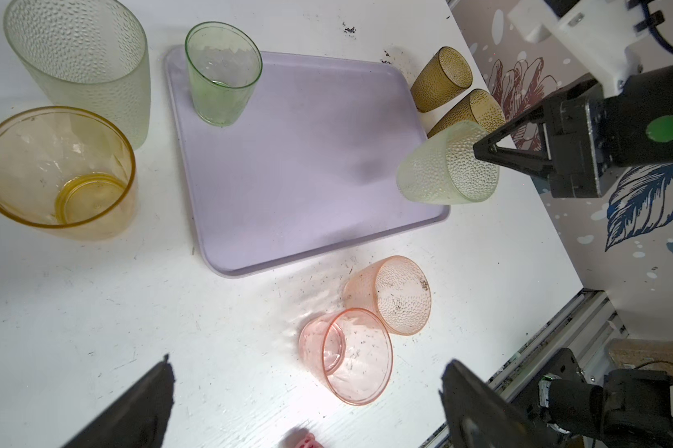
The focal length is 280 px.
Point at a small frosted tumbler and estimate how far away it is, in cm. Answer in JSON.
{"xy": [440, 176], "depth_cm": 25.7}
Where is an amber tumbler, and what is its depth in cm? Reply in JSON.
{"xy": [443, 80], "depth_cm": 42.6}
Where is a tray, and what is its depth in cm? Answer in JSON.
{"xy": [290, 176], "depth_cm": 35.3}
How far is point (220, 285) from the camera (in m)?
0.29
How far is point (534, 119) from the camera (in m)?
0.21
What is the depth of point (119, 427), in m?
0.07
